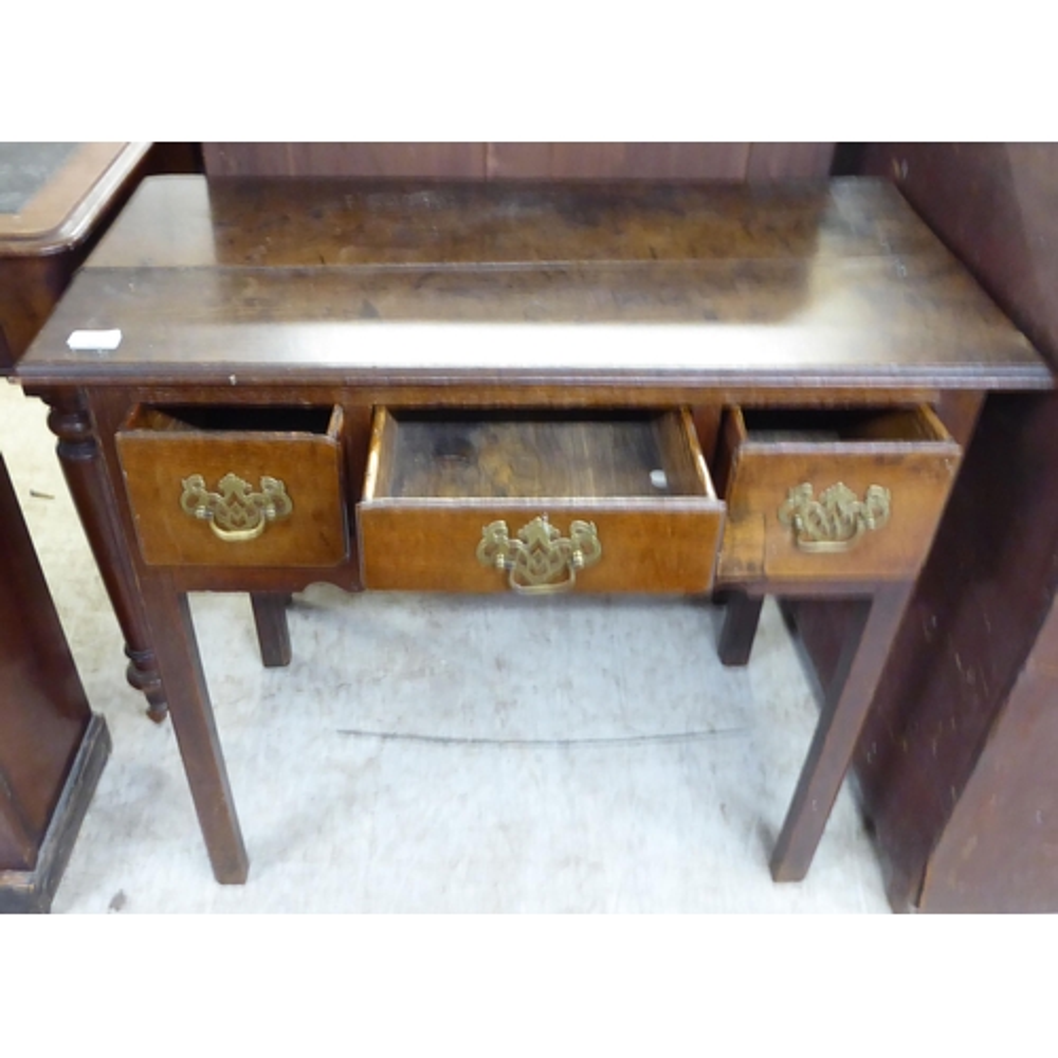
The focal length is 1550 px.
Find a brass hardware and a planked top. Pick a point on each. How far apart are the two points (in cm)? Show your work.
Brass hardware: pixel (540, 555), depth ≈ 132.4 cm
Planked top: pixel (527, 288), depth ≈ 141.8 cm
Difference across the image ≈ 24.3 cm
Depth difference = 141.8 - 132.4 = 9.4 cm
Distance = √(difference across the image² + depth difference²) = √(24.3² + 9.4²) = 26.1 cm
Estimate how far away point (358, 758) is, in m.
1.887
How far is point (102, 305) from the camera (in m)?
1.380
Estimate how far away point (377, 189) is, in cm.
160.0
